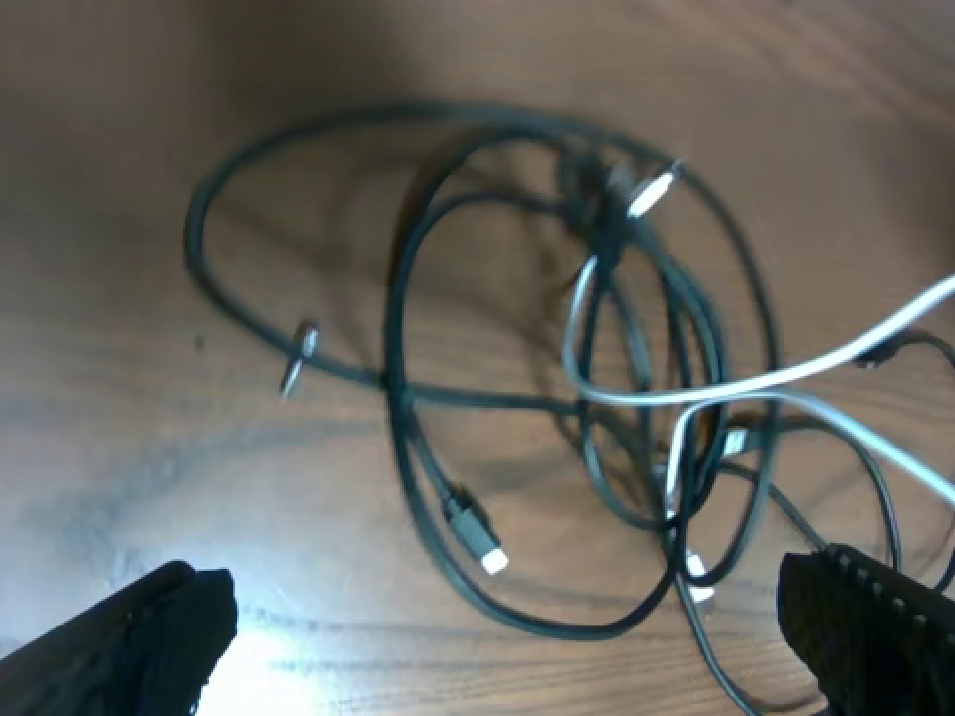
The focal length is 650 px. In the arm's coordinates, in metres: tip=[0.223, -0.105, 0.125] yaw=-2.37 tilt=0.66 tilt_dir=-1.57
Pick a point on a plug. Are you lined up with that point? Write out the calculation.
Plug: pixel (464, 514)
Spot straight below the gripper: (305, 458)
Offset right in the image: about 0.055 m
Offset up in the image: about -0.023 m
Image right, in the arm's axes = (cos(yaw), sin(yaw)) = (cos(-2.37), sin(-2.37)) = (-0.717, -0.697)
Image up, in the arm's axes = (-sin(yaw), cos(yaw)) = (0.697, -0.717)
Move = offset right * image right + offset up * image up = 0.055 * (-0.717, -0.697) + (-0.023) * (0.697, -0.717) = (-0.055, -0.022) m
New position = tip + move = (0.223, -0.105) + (-0.055, -0.022) = (0.168, -0.127) m
Length of the move = sqrt((-0.055)^2 + (-0.022)^2) = 0.059 m
Lined up (within 0.02 m)? 0.059 >= 0.02, so no
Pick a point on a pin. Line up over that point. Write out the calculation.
Pin: pixel (309, 331)
Spot straight below the gripper: (305, 458)
Offset right in the image: about 0.001 m
Offset up in the image: about 0.042 m
Image right, in the arm's axes = (cos(yaw), sin(yaw)) = (cos(-2.37), sin(-2.37)) = (-0.717, -0.697)
Image up, in the arm's axes = (-sin(yaw), cos(yaw)) = (0.697, -0.717)
Move = offset right * image right + offset up * image up = 0.001 * (-0.717, -0.697) + 0.042 * (0.697, -0.717) = (0.029, -0.031) m
New position = tip + move = (0.223, -0.105) + (0.029, -0.031) = (0.252, -0.136) m
Length of the move = sqrt(0.029^2 + (-0.031)^2) = 0.042 m
Already lined up (within 0.02 m)? 0.042 >= 0.02, so no
